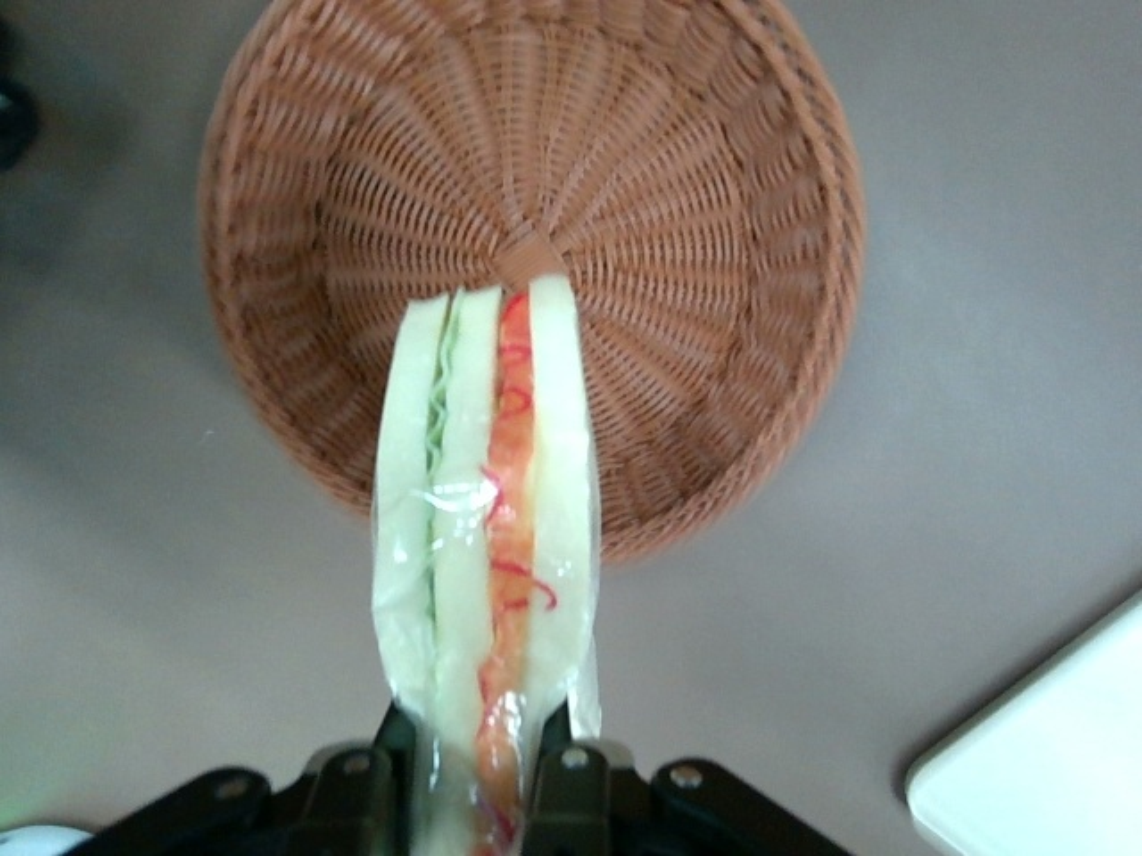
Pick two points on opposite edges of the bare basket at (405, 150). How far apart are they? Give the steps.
True size ≈ 28.7 cm
Opposite edges: (209, 280), (857, 280)
Size in pixels = 857 − 209 = 648 px
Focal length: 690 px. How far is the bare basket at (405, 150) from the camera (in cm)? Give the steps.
Distance = focal length × true size ÷ size in pixels = 690 × 28.7 ÷ 648 = 30.6 cm
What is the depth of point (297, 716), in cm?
45.4
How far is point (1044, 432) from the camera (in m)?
0.367
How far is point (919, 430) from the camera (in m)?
0.370
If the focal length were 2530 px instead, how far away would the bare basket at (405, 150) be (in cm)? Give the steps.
Distance = focal length × true size ÷ size in pixels = 2530 × 28.7 ÷ 648 = 112.1 cm
